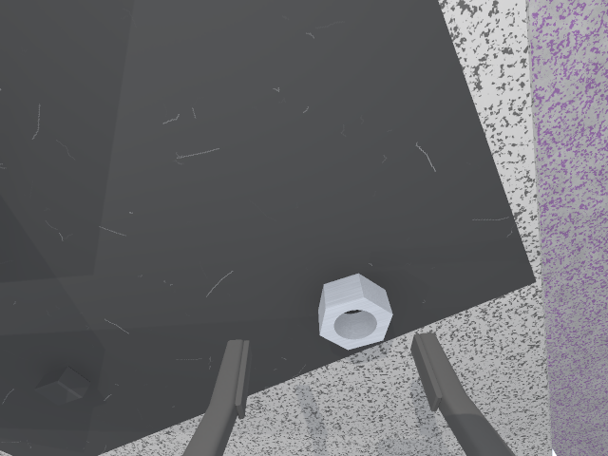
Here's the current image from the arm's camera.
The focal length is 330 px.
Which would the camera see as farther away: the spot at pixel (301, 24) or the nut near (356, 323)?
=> The nut near (356, 323)
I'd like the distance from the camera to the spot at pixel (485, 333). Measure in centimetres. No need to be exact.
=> About 19 cm
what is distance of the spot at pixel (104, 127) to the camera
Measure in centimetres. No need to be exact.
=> About 13 cm
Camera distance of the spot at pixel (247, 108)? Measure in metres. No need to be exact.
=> About 0.12 m
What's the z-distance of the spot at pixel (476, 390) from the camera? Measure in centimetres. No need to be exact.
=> About 22 cm
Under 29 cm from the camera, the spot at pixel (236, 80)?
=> Yes
